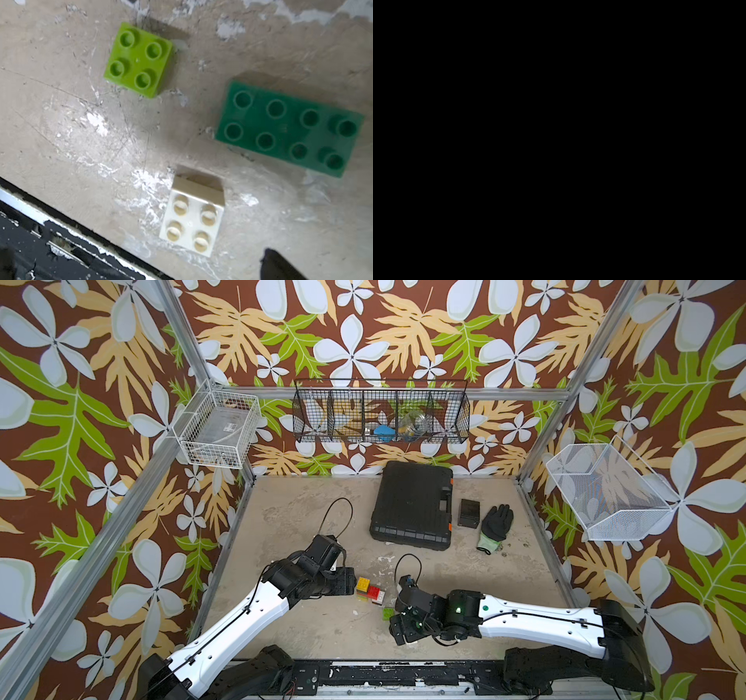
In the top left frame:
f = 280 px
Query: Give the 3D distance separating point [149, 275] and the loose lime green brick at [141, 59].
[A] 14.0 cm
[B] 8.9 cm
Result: A
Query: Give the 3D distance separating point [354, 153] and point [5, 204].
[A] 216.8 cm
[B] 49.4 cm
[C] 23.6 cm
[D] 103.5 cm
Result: C
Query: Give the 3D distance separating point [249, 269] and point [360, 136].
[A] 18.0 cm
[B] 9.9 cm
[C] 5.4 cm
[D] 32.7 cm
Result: B
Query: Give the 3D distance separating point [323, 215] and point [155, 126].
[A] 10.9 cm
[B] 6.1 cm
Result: A
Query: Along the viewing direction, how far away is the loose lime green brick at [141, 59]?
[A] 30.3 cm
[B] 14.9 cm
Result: B
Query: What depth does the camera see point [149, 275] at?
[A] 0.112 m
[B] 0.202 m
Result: B
